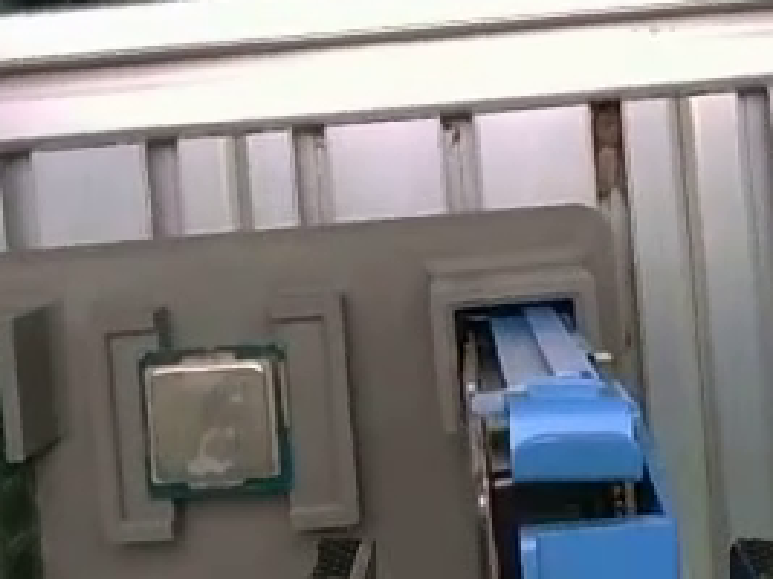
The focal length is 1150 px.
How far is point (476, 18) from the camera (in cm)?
30.6
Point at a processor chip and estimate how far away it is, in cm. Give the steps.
Location: (212, 400)
Edges: (210, 351), (219, 489)
Size in pixels = √((219 - 210)² + (489 - 351)²) = 138 px
Real size ≈ 3.5 cm
Depth = focal length × real size / size in pixels = 1150 × 3.5 / 138 = 29.2 cm
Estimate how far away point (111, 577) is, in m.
0.298
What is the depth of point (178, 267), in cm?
29.7
